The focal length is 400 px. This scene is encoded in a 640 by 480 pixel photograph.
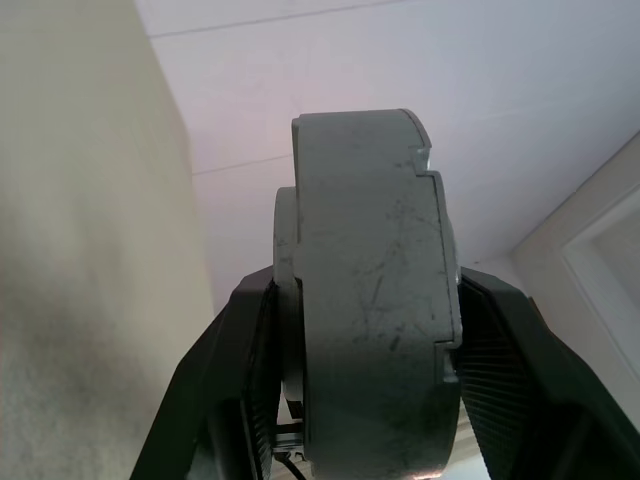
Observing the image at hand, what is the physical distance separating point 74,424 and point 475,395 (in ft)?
0.637

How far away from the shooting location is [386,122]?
9.4cm

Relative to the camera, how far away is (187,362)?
6.8 centimetres

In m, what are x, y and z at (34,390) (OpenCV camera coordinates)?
(-0.121, 0.063, 0.165)

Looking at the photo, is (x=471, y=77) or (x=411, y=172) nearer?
(x=411, y=172)

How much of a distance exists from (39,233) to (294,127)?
0.581ft

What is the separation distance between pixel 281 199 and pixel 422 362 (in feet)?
0.157

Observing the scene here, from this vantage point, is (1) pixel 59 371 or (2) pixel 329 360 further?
(1) pixel 59 371

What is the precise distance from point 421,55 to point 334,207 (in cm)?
83.3

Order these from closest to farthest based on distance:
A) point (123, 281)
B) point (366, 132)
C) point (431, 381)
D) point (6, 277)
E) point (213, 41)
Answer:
point (431, 381) < point (366, 132) < point (6, 277) < point (123, 281) < point (213, 41)

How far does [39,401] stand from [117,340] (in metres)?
0.099

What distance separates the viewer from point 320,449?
77 mm

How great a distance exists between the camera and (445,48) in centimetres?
79.7

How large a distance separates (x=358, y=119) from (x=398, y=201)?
26 mm

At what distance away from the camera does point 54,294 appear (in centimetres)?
19.9

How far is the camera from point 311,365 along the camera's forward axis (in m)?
0.072

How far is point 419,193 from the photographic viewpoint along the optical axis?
0.083 meters

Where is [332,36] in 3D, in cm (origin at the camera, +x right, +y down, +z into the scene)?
(2.2, -41.5, 79.3)

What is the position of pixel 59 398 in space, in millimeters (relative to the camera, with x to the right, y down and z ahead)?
(-122, 73, 181)

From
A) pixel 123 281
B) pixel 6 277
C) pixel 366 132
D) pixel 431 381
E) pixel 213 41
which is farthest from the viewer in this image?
pixel 213 41

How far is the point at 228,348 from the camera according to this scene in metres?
0.065

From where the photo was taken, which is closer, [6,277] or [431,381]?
[431,381]

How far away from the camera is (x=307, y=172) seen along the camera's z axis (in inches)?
3.36
